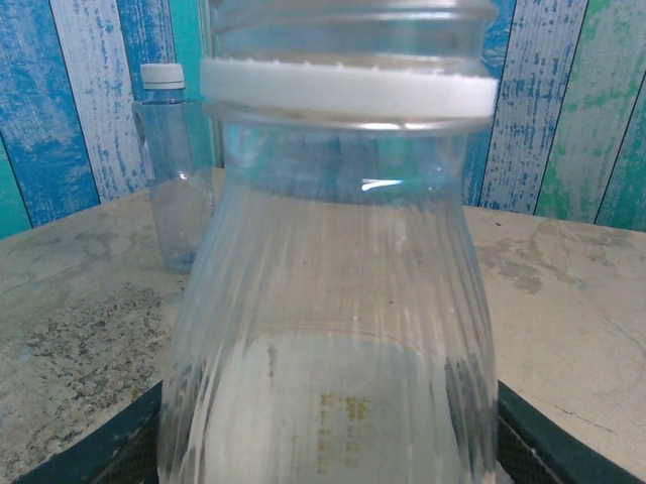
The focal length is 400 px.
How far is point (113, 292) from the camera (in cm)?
34.1
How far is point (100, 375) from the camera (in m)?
0.254
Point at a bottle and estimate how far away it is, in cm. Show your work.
Position in the image: (169, 120)
Edges: (145, 171), (210, 159)
Apparent span = √((210 - 145)² + (171 - 159)²) = 66 px
Actual span ≈ 5.6 cm
Depth = focal length · actual span / apparent span = 400 · 5.6 / 66 = 33.9 cm
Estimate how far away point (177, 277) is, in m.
0.367
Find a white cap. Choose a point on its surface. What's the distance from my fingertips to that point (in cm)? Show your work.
Where the fingertips would meet: pixel (327, 379), depth ≈ 9.5 cm
White cap: pixel (157, 76), depth ≈ 30.4 cm
Forward = object depth - fingertip depth = 30.4 - 9.5 = 20.9 cm
Right of the fingertips ≈ -13.1 cm
Down from the fingertips ≈ -16.3 cm
Total distance = √(forward² + right² + down²) = √(20.9² + (-13.1)² + (-16.3)²) = 29.6 cm
